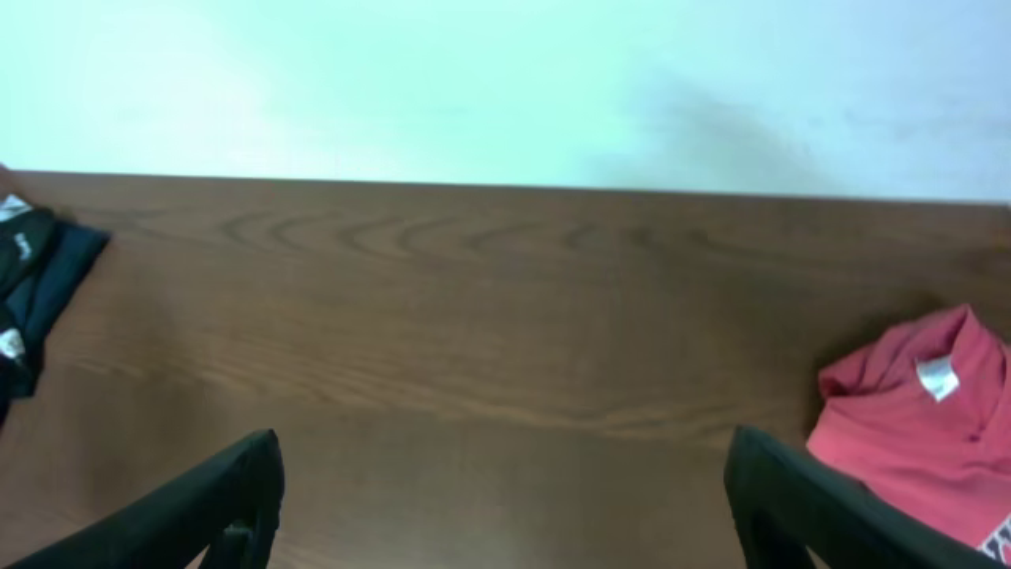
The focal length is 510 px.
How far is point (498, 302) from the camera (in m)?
0.674
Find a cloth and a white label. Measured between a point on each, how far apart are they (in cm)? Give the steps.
Cloth: at (910, 433), depth ~ 45.6 cm
White label: at (939, 380), depth ~ 46.1 cm
Gap across the image ~ 5.6 cm
Depth gap = 46.1 - 45.6 = 0.5 cm
Distance = sqrt(gap across the image**2 + depth gap**2) = sqrt(5.6**2 + 0.5**2) = 5.6 cm
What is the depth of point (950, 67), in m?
0.513
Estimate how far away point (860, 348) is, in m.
0.581
